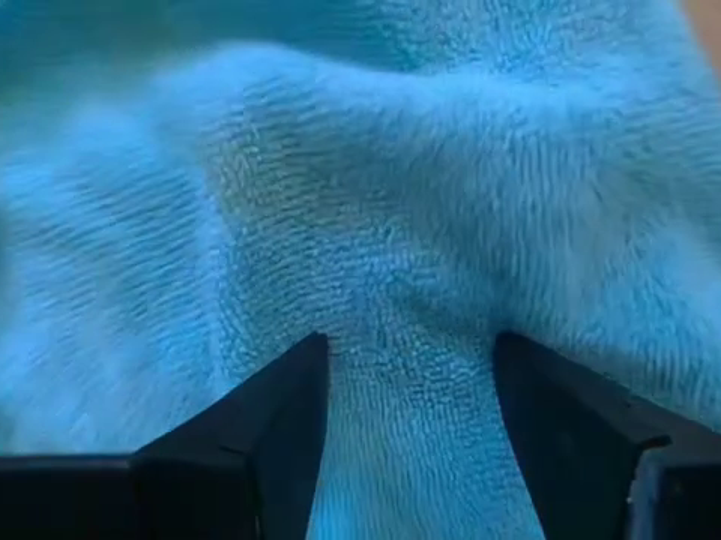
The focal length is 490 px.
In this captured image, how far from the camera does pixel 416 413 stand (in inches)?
4.55

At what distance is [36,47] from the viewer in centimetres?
11.0

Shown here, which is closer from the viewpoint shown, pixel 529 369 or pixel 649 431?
pixel 649 431

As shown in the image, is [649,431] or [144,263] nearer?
[649,431]

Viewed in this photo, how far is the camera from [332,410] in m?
0.117

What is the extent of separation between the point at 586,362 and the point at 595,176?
0.130ft

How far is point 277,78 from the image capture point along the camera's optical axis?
98 millimetres

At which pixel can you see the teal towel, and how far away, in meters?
[379,225], 0.107 meters

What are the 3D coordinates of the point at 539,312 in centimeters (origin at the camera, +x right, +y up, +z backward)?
(3.9, -0.9, -10.6)

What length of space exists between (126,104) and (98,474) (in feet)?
0.329

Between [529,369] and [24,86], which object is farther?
[24,86]

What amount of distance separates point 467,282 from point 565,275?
21 mm

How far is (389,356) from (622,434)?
58 millimetres

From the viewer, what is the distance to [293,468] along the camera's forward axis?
2.98 inches

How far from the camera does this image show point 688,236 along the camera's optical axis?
10.2cm

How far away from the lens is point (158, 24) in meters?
0.110

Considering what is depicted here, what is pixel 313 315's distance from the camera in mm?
112

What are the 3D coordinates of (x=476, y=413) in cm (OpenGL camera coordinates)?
(2.8, -3.4, -11.5)
